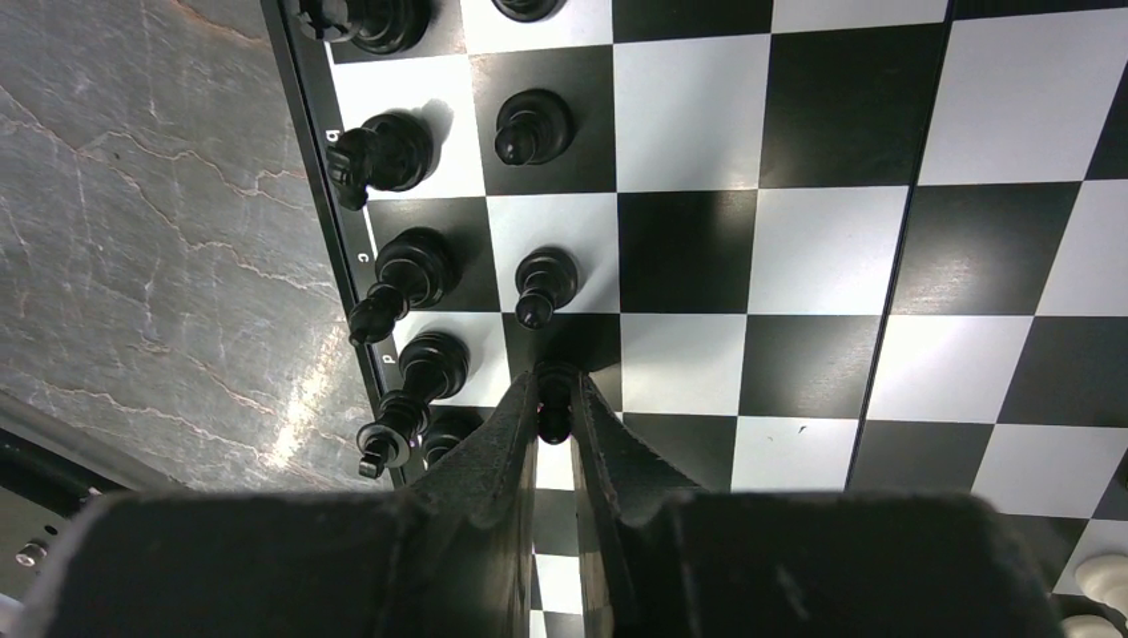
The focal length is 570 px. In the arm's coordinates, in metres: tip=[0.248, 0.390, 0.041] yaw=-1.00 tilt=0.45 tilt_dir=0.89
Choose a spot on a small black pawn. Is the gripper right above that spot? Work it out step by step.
Small black pawn: pixel (534, 116)
Where the gripper would land: (560, 366)
Offset right in the image ≈ -0.003 m
Offset up in the image ≈ 0.067 m
Image right, in the arm's axes = (cos(yaw), sin(yaw)) = (cos(-1.00), sin(-1.00)) = (0.540, -0.841)
Image up, in the arm's axes = (-sin(yaw), cos(yaw)) = (0.841, 0.540)
Move = offset right * image right + offset up * image up = -0.003 * (0.540, -0.841) + 0.067 * (0.841, 0.540) = (0.055, 0.039) m
Target = tip + move = (0.248, 0.390) + (0.055, 0.039) = (0.303, 0.429) m
Distance to move = sqrt(0.055^2 + 0.039^2) = 0.067 m
Lined up (within 0.02 m)? 0.067 >= 0.02, so no
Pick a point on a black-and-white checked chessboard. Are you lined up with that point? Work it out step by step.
Black-and-white checked chessboard: pixel (832, 193)
Where the gripper would land: (560, 366)
Offset right in the image ≈ 0.062 m
Offset up in the image ≈ 0.050 m
Image right, in the arm's axes = (cos(yaw), sin(yaw)) = (cos(-1.00), sin(-1.00)) = (0.540, -0.841)
Image up, in the arm's axes = (-sin(yaw), cos(yaw)) = (0.841, 0.540)
Move = offset right * image right + offset up * image up = 0.062 * (0.540, -0.841) + 0.050 * (0.841, 0.540) = (0.076, -0.025) m
Target = tip + move = (0.248, 0.390) + (0.076, -0.025) = (0.324, 0.365) m
Distance to move = sqrt(0.076^2 + (-0.025)^2) = 0.080 m
Lined up (within 0.02 m)? 0.080 >= 0.02, so no
